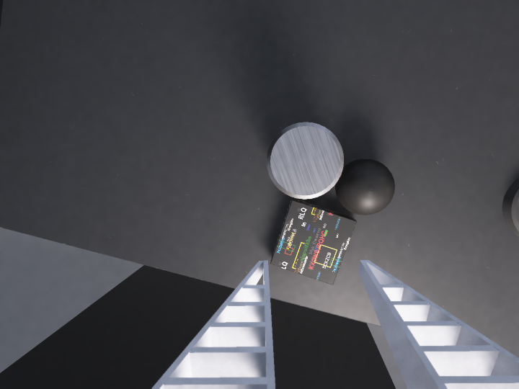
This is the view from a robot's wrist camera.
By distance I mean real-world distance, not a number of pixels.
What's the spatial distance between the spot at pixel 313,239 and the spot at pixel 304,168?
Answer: 12.8 centimeters
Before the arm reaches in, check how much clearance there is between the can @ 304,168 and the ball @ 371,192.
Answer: 0.9 centimeters
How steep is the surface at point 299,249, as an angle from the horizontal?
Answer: 0 degrees
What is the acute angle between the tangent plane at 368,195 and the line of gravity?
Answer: 79 degrees
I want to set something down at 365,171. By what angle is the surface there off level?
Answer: 38 degrees
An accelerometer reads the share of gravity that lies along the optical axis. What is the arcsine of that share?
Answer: 81 degrees
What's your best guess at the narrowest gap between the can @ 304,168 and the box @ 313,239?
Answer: 1.4 centimeters
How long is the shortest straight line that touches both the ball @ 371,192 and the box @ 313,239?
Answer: 1.1 centimeters
